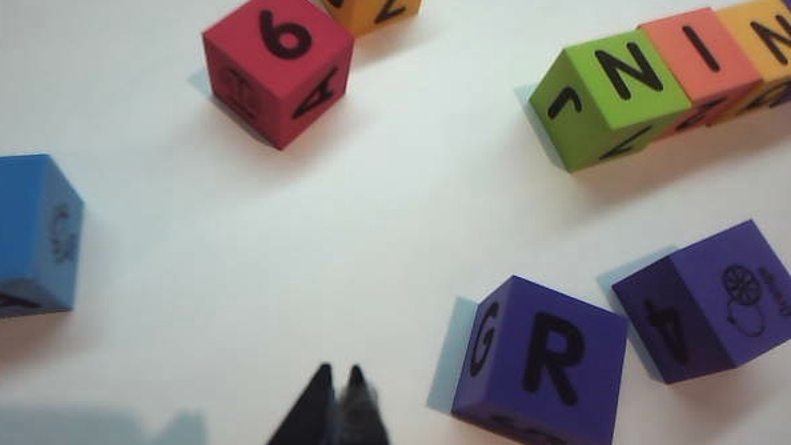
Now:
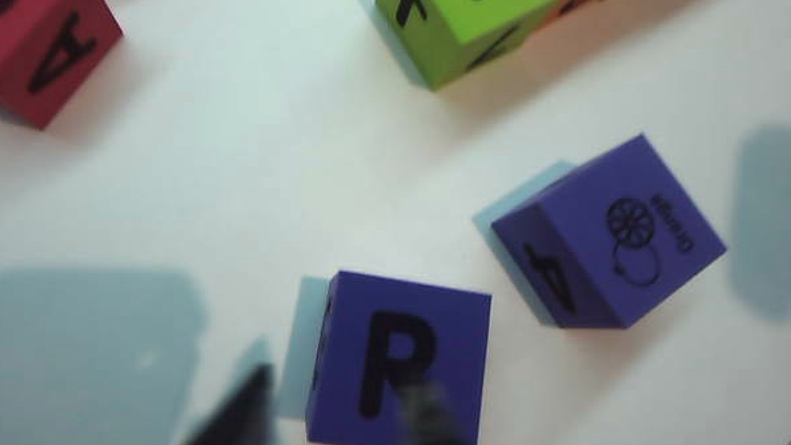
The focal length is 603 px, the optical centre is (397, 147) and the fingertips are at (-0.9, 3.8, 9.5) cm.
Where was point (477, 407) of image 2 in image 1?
[614, 406]
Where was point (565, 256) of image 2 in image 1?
[686, 304]
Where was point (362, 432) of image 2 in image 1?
[524, 403]
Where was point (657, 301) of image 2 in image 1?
[762, 350]
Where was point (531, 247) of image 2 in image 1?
[652, 301]
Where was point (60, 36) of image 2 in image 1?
[322, 82]
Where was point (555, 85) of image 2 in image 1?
[671, 185]
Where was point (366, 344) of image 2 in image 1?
[530, 336]
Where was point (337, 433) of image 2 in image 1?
[504, 400]
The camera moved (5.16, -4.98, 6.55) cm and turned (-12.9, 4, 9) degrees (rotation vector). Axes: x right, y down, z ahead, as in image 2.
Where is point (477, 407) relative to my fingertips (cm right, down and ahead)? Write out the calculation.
Match in image 1: (614, 406)
Lens distortion: small
Without the rotation = (614, 406) rotated by (12.9, -4, -9) degrees = (581, 224)
Disparity in y = 224 − 407 = -183 px
Pixels from centre = 224 − 147 = 77 px
Depth = (focal length × move down − pixels from centre × move ahead) ÷ disparity = (603 × (-4.98) − 77 × 6.55) ÷ (-183) = (-3002.94 − 504.35) ÷ (-183) = -3507.29 ÷ (-183) = 19.2 cm
Right of the camera = (x − centre x) × depth ÷ focal length = (477 − 397) × 19.2 ÷ 603 = 2.5 cm
Down from the camera = (y − centre y) × depth ÷ focal length = (407 − 147) × 19.2 ÷ 603 = 8.3 cm
From the fingertips = (right, down, depth) − fingertips = (2.5, 8.3, 19.2) − (-0.9, 3.8, 9.5) = (3.4, 4.5, 9.7) cm
Between the fingers? no
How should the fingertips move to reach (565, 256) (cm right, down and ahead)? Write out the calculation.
Match in image 1: (686, 304)
Lens distortion: small
Without the rotation = (686, 304) rotated by (12.9, -4, -9) degrees = (639, 122)
Disparity in y = 122 − 256 = -134 px
Pixels from centre = 122 − 147 = -25 px
Depth = (focal length × move down − pixels from centre × move ahead) ÷ disparity = (603 × (-4.98) − (-25) × 6.55) ÷ (-134) = (-3002.94 − (-163.75)) ÷ (-134) = -2839.19 ÷ (-134) = 21.2 cm
Right of the camera = (x − centre x) × depth ÷ focal length = (565 − 397) × 21.2 ÷ 603 = 5.9 cm
Down from the camera = (y − centre y) × depth ÷ focal length = (256 − 147) × 21.2 ÷ 603 = 3.8 cm
From the fingertips = (right, down, depth) − fingertips = (5.9, 3.8, 21.2) − (-0.9, 3.8, 9.5) = (6.8, 0.0, 11.7) cm
Between the fingers? no
